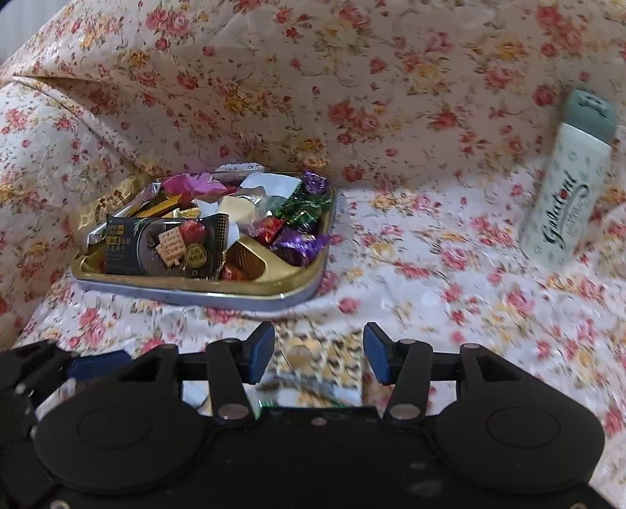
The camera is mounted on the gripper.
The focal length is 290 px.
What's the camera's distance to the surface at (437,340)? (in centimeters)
19.1

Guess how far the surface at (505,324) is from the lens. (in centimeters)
19.0

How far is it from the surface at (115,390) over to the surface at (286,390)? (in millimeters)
127

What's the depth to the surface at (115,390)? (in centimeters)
5.3

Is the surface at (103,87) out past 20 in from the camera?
No

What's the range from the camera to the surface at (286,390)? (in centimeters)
16.6

